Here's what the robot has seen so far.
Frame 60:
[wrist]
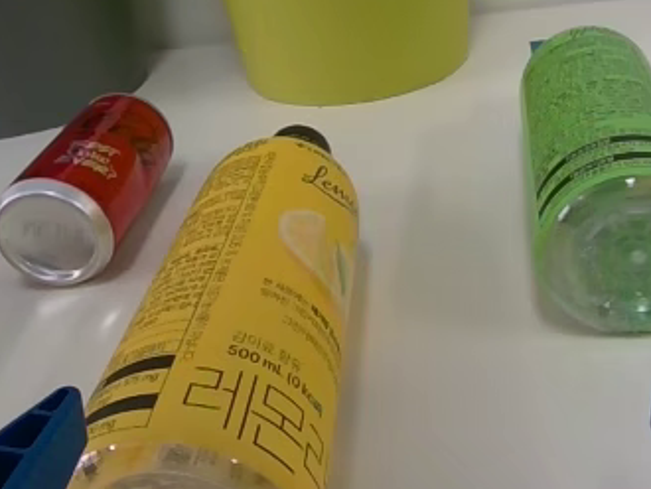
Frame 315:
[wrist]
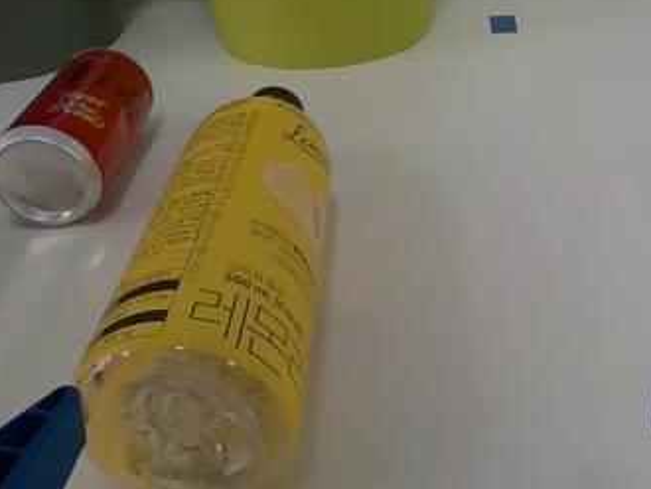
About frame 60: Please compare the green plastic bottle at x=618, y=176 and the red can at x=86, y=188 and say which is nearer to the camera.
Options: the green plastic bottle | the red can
the green plastic bottle

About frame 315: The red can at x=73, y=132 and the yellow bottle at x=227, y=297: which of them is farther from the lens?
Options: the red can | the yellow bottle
the red can

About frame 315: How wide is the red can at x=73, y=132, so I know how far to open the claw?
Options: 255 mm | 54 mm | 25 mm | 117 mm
54 mm

